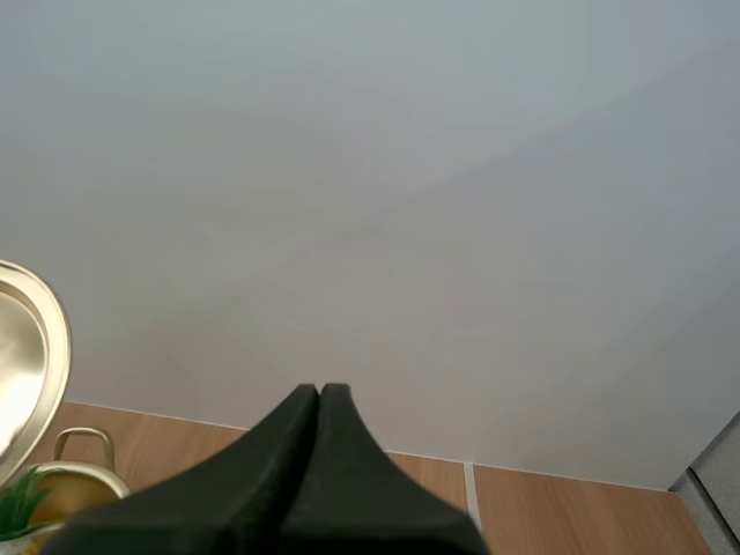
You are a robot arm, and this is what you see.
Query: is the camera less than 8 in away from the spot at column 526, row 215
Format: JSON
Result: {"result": false}
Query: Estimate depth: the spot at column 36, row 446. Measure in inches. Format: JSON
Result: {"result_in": 9.3}
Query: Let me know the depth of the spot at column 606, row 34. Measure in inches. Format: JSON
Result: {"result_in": 11.4}
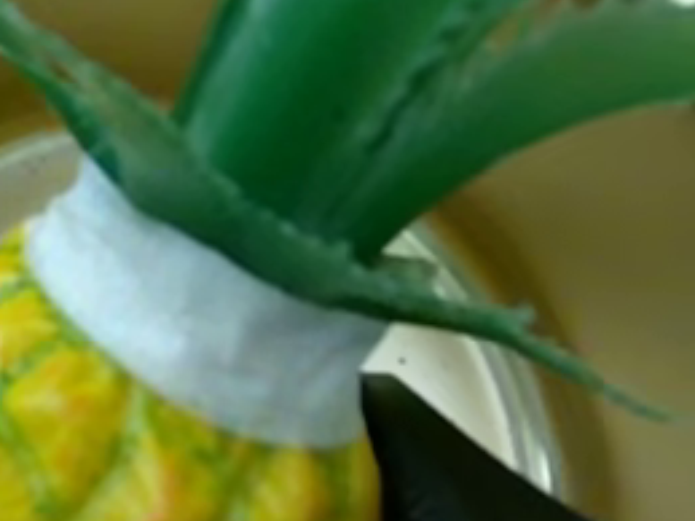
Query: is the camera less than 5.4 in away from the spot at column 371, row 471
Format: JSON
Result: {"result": true}
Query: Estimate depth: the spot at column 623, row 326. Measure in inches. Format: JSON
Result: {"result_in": 5.8}
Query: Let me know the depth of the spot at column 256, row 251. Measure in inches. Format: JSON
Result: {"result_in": 3.3}
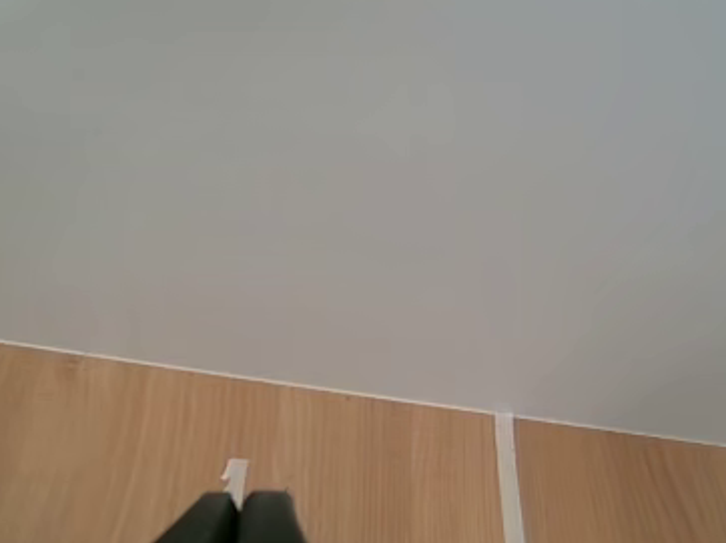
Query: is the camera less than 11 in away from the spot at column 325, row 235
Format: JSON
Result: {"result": false}
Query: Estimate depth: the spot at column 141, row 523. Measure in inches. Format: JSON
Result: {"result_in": 16.0}
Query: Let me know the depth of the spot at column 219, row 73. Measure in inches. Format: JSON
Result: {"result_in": 12.6}
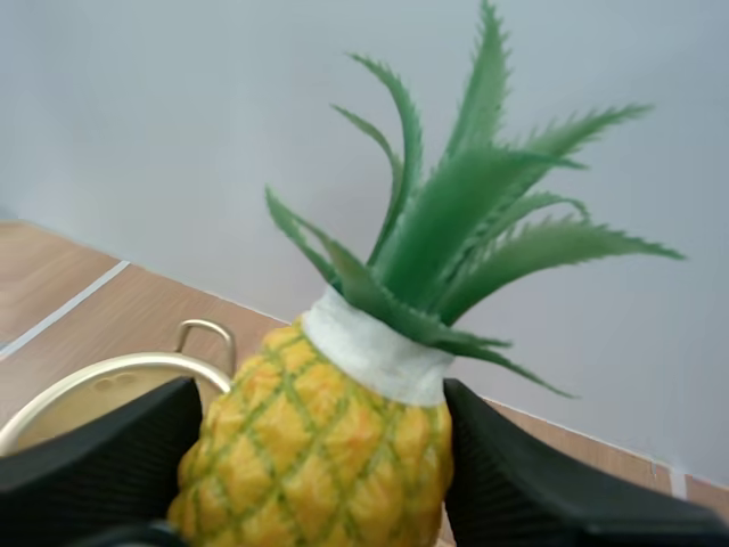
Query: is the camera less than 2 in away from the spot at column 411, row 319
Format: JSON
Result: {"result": false}
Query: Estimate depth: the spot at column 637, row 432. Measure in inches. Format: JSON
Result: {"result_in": 14.9}
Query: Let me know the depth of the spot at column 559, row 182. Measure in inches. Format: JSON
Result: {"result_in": 10.5}
